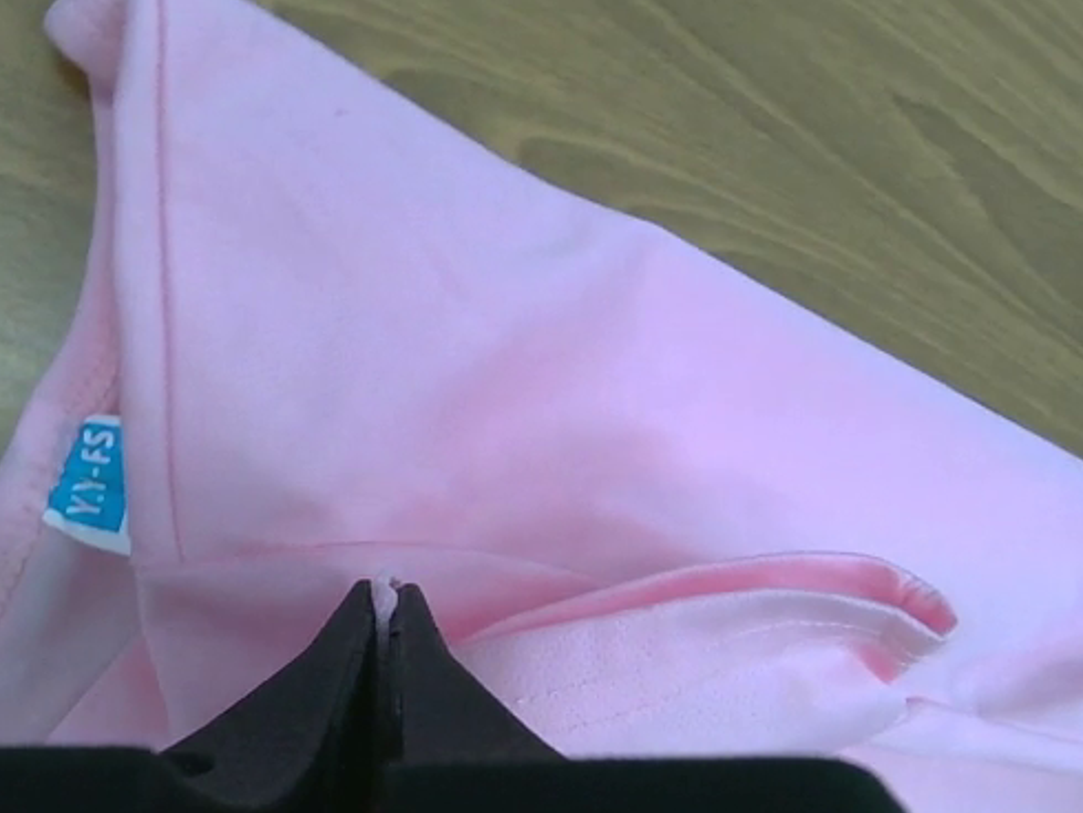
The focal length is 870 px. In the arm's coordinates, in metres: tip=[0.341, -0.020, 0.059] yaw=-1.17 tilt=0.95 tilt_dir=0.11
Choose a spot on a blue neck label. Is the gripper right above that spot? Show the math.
Blue neck label: at (89, 484)
Going straight down, the gripper lands at: (317, 585)
Gap right in the image ≈ -0.047 m
Gap up in the image ≈ 0.021 m
Image right, in the arm's axes = (cos(yaw), sin(yaw)) = (cos(-1.17), sin(-1.17)) = (0.390, -0.921)
Image up, in the arm's axes = (-sin(yaw), cos(yaw)) = (0.921, 0.390)
Move = gap right · image right + gap up · image up = -0.047 · (0.390, -0.921) + 0.021 · (0.921, 0.390) = (0.001, 0.051) m
New position = tip + move = (0.341, -0.020) + (0.001, 0.051) = (0.342, 0.031) m
Length of the move = √(0.001² + 0.051²) = 0.051 m
Lined up (within 0.02 m)? 0.051 ≥ 0.02, so no
